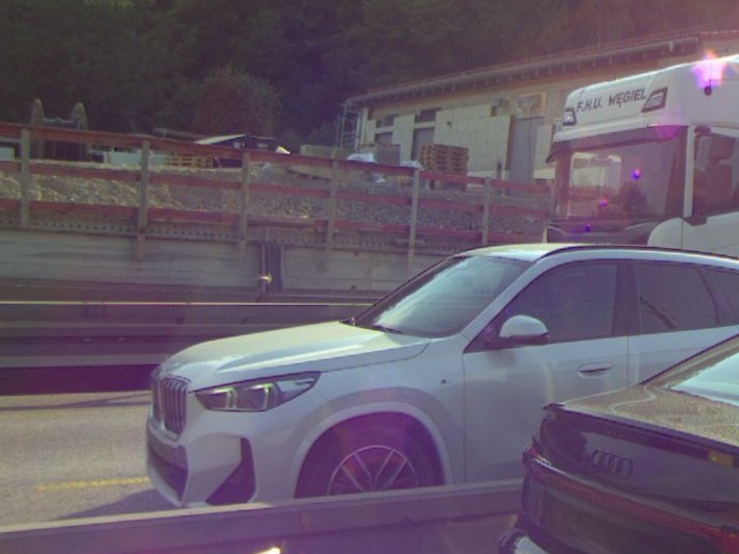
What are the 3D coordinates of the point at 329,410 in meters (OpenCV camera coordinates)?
(-0.18, 0.63, 5.12)

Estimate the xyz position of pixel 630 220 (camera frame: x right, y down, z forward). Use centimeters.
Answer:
(257, -54, 983)

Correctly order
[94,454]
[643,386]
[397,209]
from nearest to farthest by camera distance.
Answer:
[643,386] → [94,454] → [397,209]

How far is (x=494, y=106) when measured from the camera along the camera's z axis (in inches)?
1238

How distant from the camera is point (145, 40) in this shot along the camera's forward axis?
7836 cm

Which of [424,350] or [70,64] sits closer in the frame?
[424,350]

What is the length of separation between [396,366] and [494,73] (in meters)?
26.4

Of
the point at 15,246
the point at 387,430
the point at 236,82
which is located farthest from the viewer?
the point at 236,82

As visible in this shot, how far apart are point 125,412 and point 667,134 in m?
6.55

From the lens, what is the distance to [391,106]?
38497mm

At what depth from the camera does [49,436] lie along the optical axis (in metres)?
8.51

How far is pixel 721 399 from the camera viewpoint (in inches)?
111

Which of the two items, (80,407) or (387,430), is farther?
(80,407)

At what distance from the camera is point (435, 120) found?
34490 millimetres

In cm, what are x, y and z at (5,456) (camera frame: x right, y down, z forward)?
(-250, 122, 771)

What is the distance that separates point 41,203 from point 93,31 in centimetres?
7068

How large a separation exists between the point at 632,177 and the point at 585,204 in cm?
118

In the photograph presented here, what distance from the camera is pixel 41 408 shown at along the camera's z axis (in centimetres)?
1003

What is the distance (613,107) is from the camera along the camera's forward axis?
34.3 ft

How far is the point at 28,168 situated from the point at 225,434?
586 inches

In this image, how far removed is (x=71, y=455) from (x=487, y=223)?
1443 cm

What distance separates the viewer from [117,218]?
17.7 metres

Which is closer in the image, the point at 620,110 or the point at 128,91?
the point at 620,110
